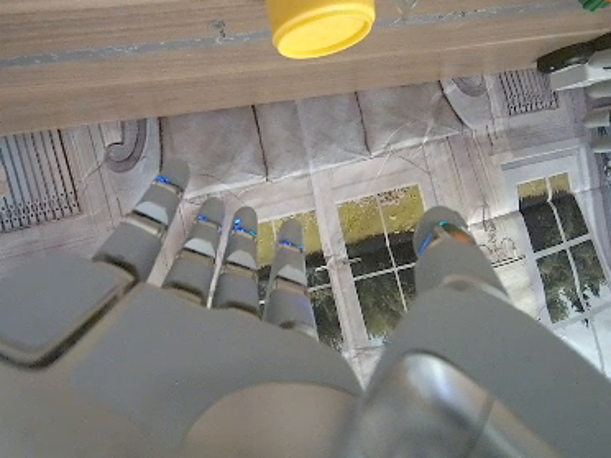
Operator: Quick one: the spot at (122, 206) nearer the lens than the spot at (454, 92)?
Robot: Yes.
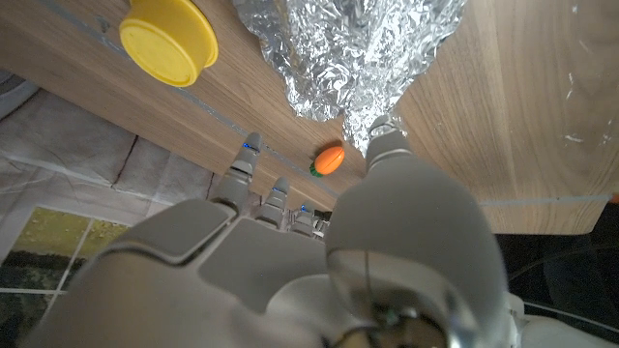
Operator: Quick one: the spot at (145, 151) nearer the lens than the spot at (486, 151)?
Robot: No.
